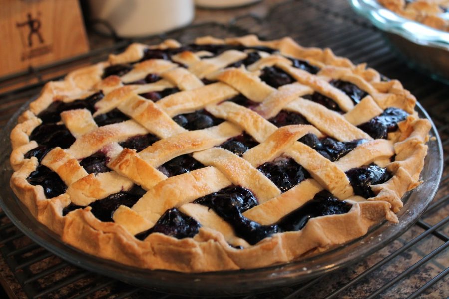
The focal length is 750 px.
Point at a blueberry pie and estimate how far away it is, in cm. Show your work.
Pixel: (217, 152)
Edge pixels: (13, 164), (426, 140)
Size in the image = √((426 − 13)² + (164 − 140)²) = 414 px
True size ≈ 24.5 cm
Distance from the camera = focal length × true size / size in the image = 750 × 24.5 / 414 = 44.4 cm
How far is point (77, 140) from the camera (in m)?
0.46
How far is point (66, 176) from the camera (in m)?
0.43
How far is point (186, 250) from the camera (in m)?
0.38
